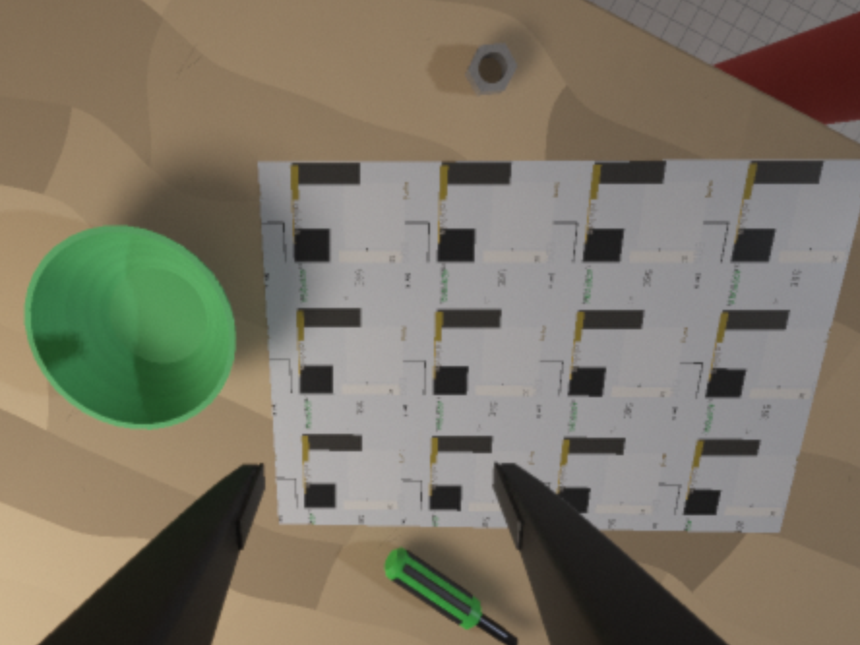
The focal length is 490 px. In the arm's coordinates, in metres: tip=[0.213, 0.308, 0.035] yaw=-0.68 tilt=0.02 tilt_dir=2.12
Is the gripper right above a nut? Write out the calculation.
Nut: at (504, 62)
Spot straight below the gripper: (380, 354)
Offset right in the picture ~ 0.058 m
Offset up in the picture ~ 0.142 m
Picture right, in the arm's axes = (cos(yaw), sin(yaw)) = (cos(-0.68), sin(-0.68)) = (0.778, -0.629)
Picture up, in the arm's axes = (-sin(yaw), cos(yaw)) = (0.629, 0.778)
Move = offset right * picture right + offset up * picture up = 0.058 * (0.778, -0.629) + 0.142 * (0.629, 0.778) = (0.134, 0.074) m
Goal = tip + move = (0.213, 0.308) + (0.134, 0.074) = (0.347, 0.382) m
Length of the move = sqrt(0.134**2 + 0.074**2) = 0.153 m
Lined up (within 0.02 m)? 0.153 >= 0.02, so no
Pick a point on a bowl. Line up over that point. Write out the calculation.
Bowl: at (130, 328)
Spot straight below the gripper: (380, 354)
Offset right in the picture ~ -0.135 m
Offset up in the picture ~ 0.017 m
Picture right, in the arm's axes = (cos(yaw), sin(yaw)) = (cos(-0.68), sin(-0.68)) = (0.778, -0.629)
Picture up, in the arm's axes = (-sin(yaw), cos(yaw)) = (0.629, 0.778)
Move = offset right * picture right + offset up * picture up = -0.135 * (0.778, -0.629) + 0.017 * (0.629, 0.778) = (-0.094, 0.098) m
Goal = tip + move = (0.213, 0.308) + (-0.094, 0.098) = (0.119, 0.406) m
Length of the move = sqrt((-0.094)**2 + 0.098**2) = 0.136 m
Lined up before the move (within 0.02 m)? 0.136 >= 0.02, so no
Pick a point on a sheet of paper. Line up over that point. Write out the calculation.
Sheet of paper: at (549, 336)
Spot straight below the gripper: (380, 354)
Offset right in the picture ~ 0.091 m
Offset up in the picture ~ 0.010 m
Picture right, in the arm's axes = (cos(yaw), sin(yaw)) = (cos(-0.68), sin(-0.68)) = (0.778, -0.629)
Picture up, in the arm's axes = (-sin(yaw), cos(yaw)) = (0.629, 0.778)
Move = offset right * picture right + offset up * picture up = 0.091 * (0.778, -0.629) + 0.010 * (0.629, 0.778) = (0.077, -0.049) m
Goal = tip + move = (0.213, 0.308) + (0.077, -0.049) = (0.290, 0.259) m
Length of the move = sqrt(0.077**2 + (-0.049)**2) = 0.091 m
Lined up before the move (within 0.02 m)? 0.091 >= 0.02, so no
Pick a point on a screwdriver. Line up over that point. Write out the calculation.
Screwdriver: at (442, 593)
Spot straight below the gripper: (380, 354)
Offset right in the picture ~ 0.035 m
Offset up in the picture ~ -0.142 m
Picture right, in the arm's axes = (cos(yaw), sin(yaw)) = (cos(-0.68), sin(-0.68)) = (0.778, -0.629)
Picture up, in the arm's axes = (-sin(yaw), cos(yaw)) = (0.629, 0.778)
Move = offset right * picture right + offset up * picture up = 0.035 * (0.778, -0.629) + (-0.142) * (0.629, 0.778) = (-0.062, -0.132) m
Goal = tip + move = (0.213, 0.308) + (-0.062, -0.132) = (0.151, 0.176) m
Length of the move = sqrt((-0.062)**2 + (-0.132)**2) = 0.146 m
Lined up before the move (within 0.02 m)? 0.146 >= 0.02, so no
